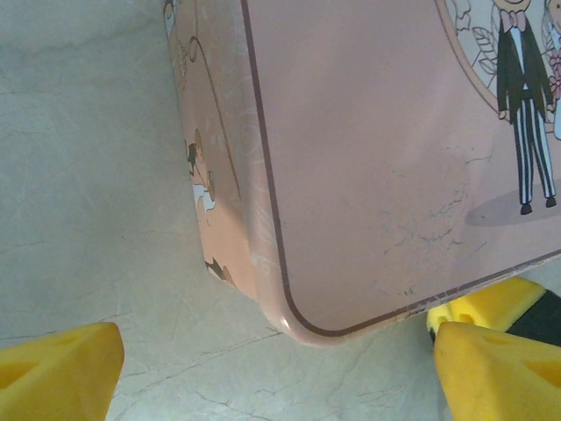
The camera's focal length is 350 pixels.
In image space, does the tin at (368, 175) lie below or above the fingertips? above
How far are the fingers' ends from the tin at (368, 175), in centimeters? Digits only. 5.0
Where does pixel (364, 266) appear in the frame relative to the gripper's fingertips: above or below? above
